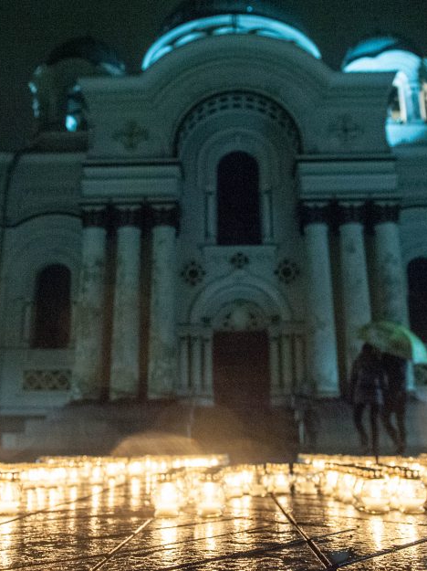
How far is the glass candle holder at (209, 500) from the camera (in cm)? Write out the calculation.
Edges: (211, 481), (211, 516)
Real size ≈ 16.4 cm
Apparent size = 516 - 481 = 35 px
Focal length ≈ 620 px
Distance = focal length × real size / apparent size = 620 × 16.4 / 35 = 290.5 cm
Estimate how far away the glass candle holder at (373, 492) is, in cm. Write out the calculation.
Edges: (373, 476), (373, 513)
Real size ≈ 17.6 cm
Apparent size = 513 - 476 = 37 px
Distance = focal length × real size / apparent size = 620 × 17.6 / 37 = 294.9 cm
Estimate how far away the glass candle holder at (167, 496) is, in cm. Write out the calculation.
Edges: (167, 481), (167, 516)
Real size ≈ 16.9 cm
Apparent size = 516 - 481 = 35 px
Distance = focal length × real size / apparent size = 620 × 16.9 / 35 = 299.4 cm
